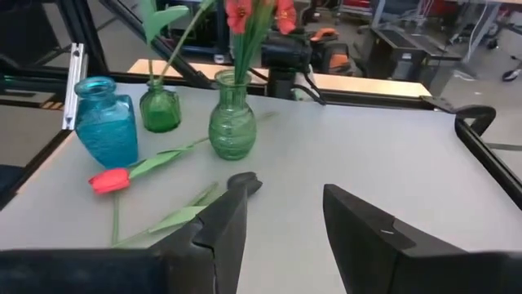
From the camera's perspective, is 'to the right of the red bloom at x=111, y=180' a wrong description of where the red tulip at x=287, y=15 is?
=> no
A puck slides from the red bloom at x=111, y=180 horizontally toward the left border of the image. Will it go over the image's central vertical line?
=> no
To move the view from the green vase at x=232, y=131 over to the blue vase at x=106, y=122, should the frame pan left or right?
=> left
